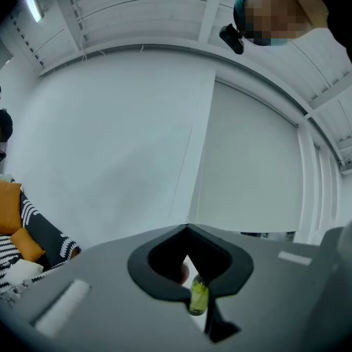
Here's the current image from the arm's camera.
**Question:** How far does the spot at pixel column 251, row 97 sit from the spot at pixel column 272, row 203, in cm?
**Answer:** roughly 130.6 cm

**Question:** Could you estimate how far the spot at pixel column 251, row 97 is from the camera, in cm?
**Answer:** roughly 92.2 cm

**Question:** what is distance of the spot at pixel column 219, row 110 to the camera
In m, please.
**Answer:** roughly 0.844 m

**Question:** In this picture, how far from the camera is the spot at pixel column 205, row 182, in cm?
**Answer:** roughly 73.0 cm

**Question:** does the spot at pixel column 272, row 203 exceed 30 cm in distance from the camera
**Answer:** yep

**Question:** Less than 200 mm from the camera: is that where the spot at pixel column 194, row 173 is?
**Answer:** nope

